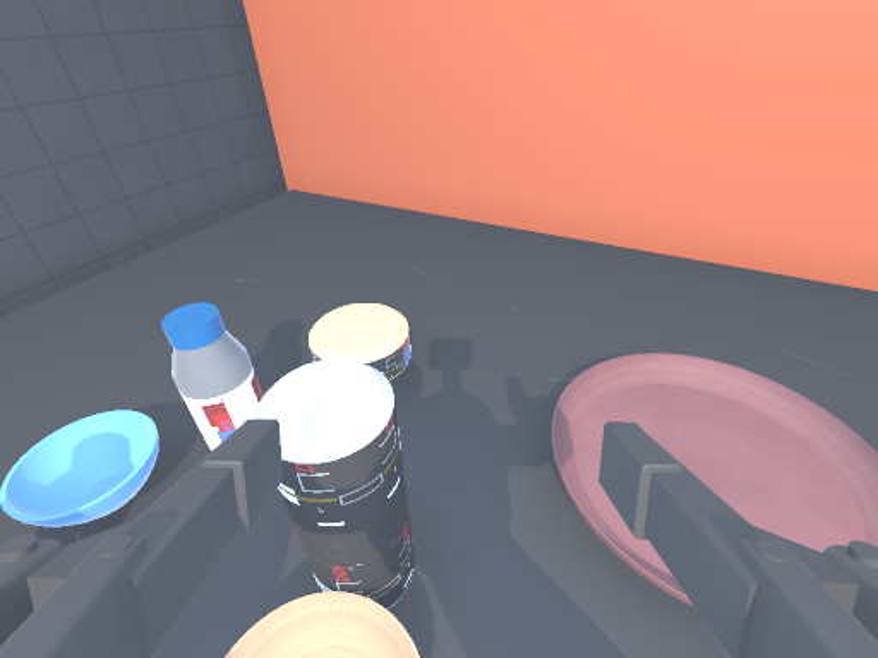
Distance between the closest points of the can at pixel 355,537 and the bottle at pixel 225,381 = 0.086 m
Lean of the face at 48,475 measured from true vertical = 34 deg
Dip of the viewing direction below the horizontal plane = 36 deg
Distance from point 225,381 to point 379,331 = 0.134 m
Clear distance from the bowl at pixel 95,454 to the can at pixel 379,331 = 0.116 m
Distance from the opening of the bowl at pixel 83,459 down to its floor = 0.034 m
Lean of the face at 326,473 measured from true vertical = 0 deg
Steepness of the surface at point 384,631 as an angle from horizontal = 66 deg
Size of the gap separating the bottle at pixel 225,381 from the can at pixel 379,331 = 0.054 m
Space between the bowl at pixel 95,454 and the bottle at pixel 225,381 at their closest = 0.023 m
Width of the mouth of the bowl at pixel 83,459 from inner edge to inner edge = 0.075 m
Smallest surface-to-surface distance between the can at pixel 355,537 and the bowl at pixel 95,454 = 0.116 m
